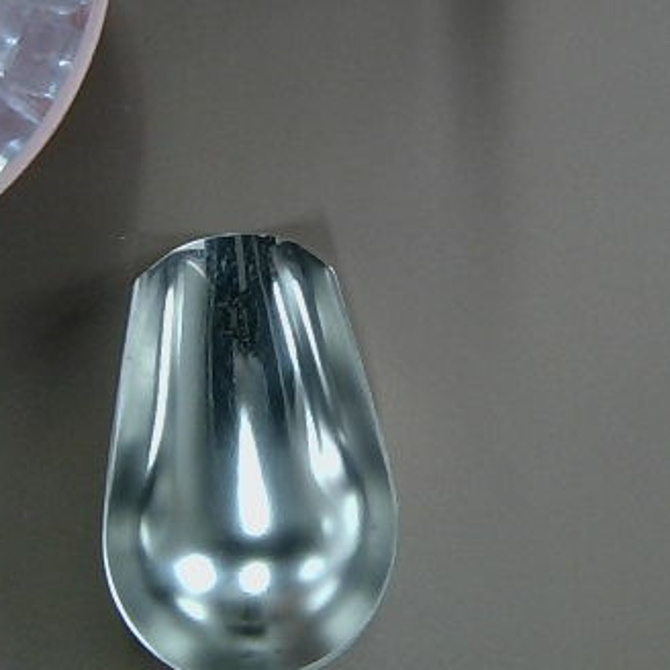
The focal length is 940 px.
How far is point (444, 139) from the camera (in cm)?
35.7
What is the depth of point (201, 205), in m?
0.348
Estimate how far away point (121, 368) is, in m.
0.321
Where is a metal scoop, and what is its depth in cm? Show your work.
Location: (250, 528)
Edges: (109, 468), (389, 468)
Apparent span = 389 - 109 = 280 px
Real span ~ 9.4 cm
Distance = focal length * real span / apparent span = 940 * 9.4 / 280 = 31.6 cm
